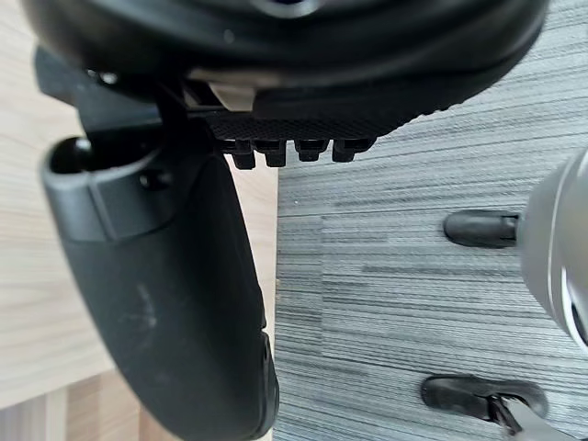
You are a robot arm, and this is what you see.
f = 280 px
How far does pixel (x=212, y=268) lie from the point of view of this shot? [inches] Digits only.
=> 2.6
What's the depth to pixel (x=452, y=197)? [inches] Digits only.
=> 21.5
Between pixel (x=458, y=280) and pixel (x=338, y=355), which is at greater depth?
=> pixel (x=338, y=355)
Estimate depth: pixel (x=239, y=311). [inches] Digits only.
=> 2.9
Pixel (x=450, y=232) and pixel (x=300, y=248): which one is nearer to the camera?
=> pixel (x=450, y=232)
